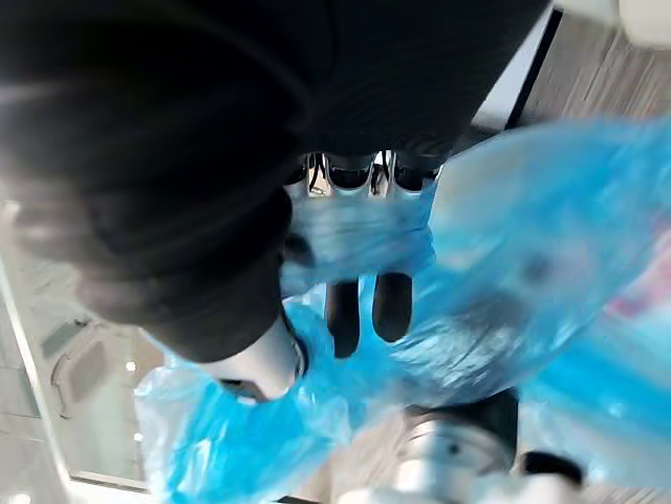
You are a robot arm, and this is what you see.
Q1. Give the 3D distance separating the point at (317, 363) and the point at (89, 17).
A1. Close to 0.13 metres.

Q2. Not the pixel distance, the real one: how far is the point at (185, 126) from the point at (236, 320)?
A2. Roughly 0.05 metres in a straight line.

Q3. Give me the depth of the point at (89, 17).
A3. Around 0.03 metres.

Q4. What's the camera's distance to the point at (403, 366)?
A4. Estimated at 0.19 metres.

